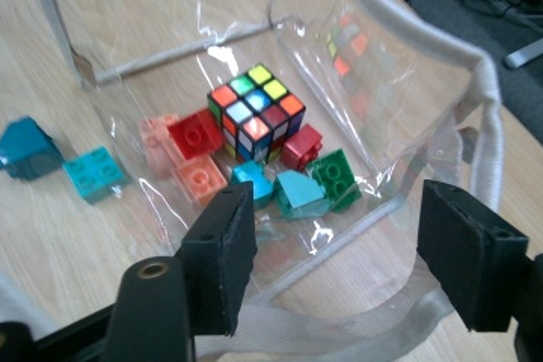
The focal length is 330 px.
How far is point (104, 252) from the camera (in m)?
0.243
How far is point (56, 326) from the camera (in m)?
0.219
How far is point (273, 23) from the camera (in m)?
0.359
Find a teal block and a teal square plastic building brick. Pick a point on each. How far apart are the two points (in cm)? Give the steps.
Teal block: pixel (302, 201), depth ≈ 25.9 cm
Teal square plastic building brick: pixel (95, 175), depth ≈ 24.5 cm
Gap in the image plane ≈ 15.6 cm
Depth gap = 25.9 − 24.5 = 1.4 cm
Straight-line distance = √(gap in the image plane² + depth gap²) = √(15.6² + 1.4²) = 15.7 cm
